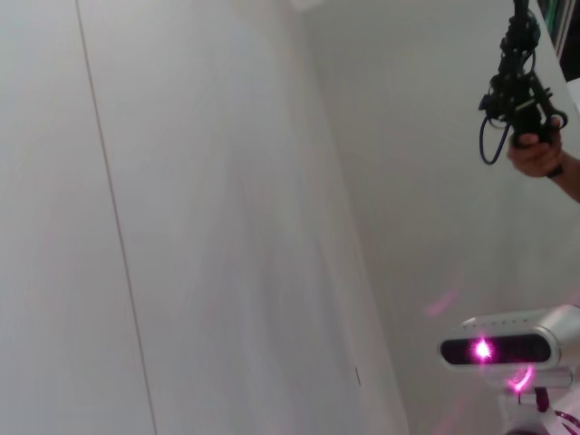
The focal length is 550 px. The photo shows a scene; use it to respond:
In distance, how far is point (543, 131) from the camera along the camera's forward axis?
0.889 meters

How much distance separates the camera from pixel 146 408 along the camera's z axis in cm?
57.0

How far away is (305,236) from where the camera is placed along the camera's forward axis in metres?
1.153

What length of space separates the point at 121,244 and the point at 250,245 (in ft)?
1.034

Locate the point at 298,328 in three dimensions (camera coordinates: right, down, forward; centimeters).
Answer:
(2.6, 19.2, 97.7)

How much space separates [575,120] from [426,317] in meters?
0.651

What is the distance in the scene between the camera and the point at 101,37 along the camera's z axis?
0.697 m

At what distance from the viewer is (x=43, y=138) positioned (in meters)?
0.555

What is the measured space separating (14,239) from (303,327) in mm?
602

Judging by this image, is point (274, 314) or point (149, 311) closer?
point (149, 311)

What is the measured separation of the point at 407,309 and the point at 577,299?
411mm

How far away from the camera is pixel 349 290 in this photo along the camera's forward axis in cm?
131.9

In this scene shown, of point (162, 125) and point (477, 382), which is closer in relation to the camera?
point (162, 125)

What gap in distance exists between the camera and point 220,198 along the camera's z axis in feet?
2.799

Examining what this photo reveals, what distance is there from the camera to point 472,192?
148.3cm

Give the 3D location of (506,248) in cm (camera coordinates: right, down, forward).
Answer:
(57.4, 7.4, 143.7)

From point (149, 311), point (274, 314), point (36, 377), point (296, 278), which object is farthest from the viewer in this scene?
point (296, 278)

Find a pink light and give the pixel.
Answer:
[483,349]
